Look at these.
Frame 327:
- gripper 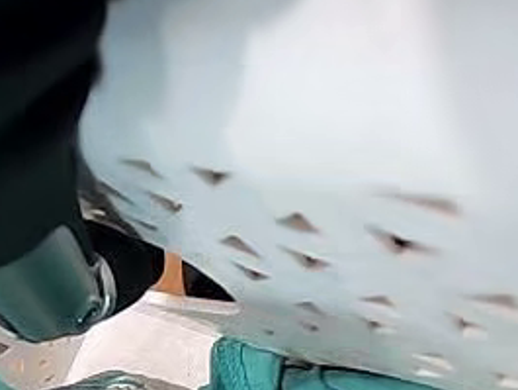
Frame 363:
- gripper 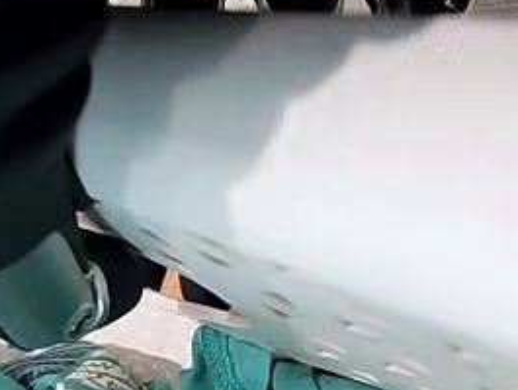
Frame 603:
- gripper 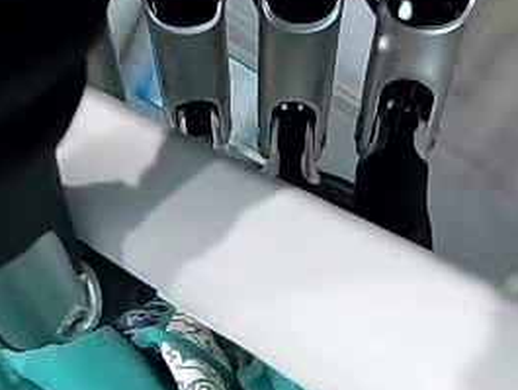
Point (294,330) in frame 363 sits 9.5 centimeters from the camera.
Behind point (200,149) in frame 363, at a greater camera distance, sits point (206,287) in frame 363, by 3.0 centimeters.
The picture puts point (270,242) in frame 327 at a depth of 7.2 centimeters.
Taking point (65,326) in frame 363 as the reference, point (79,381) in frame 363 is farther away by 7.4 centimeters.
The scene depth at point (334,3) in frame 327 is 5.0 centimeters.
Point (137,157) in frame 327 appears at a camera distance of 6.7 centimeters.
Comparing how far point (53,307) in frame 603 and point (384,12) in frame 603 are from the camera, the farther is point (384,12) in frame 603.
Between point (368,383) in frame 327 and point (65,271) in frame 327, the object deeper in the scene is point (368,383) in frame 327.
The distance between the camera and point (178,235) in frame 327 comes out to 8.2 centimeters.
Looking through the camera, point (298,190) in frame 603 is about 10.1 centimeters away.
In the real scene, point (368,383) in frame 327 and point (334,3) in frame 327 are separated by 7.6 centimeters, point to point.
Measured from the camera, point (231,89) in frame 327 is 5.6 centimeters away.
